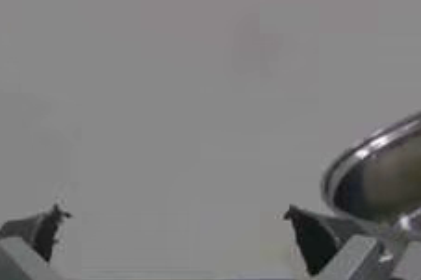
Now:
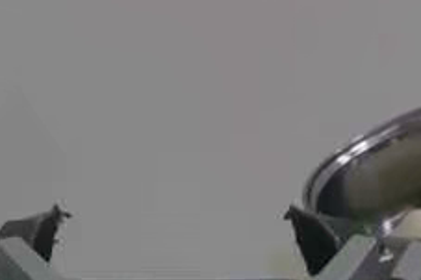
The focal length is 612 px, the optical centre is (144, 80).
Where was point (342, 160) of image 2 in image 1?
[360, 154]
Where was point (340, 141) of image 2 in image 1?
[359, 137]
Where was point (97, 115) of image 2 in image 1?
[108, 104]
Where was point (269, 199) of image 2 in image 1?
[280, 194]
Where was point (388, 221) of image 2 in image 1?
[405, 218]
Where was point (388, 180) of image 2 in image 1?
[406, 177]
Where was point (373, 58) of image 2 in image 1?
[390, 54]
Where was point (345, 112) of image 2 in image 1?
[360, 108]
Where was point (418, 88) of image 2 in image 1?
out of view
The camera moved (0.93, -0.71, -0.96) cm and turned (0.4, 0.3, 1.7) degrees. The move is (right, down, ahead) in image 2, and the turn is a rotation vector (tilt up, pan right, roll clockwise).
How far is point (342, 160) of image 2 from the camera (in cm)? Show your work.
In image 1: (360, 154)
Lens distortion: small
With the camera's turn undone = (360, 154) rotated by (-0.4, -0.3, -1.7) degrees = (359, 152)
Parallax in x = 359 − 342 = 17 px
Pixels from centre = 359 − 144 = 215 px
Depth = (focal length × move right − pixels from centre × move ahead) ÷ parallax = (612 × 0.93 − 215 × (-0.96)) ÷ 17 = (569.16 − (-206.4)) ÷ 17 = 775.56 ÷ 17 = 45.6 cm
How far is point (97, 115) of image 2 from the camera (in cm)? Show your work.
In image 1: (108, 104)
Lens distortion: small
With the camera's turn undone = (108, 104) rotated by (-0.4, -0.3, -1.7) degrees = (106, 109)
Parallax in x = 106 − 97 = 9 px, too small to triangulate
Depth by eye ≈ 66.4 cm
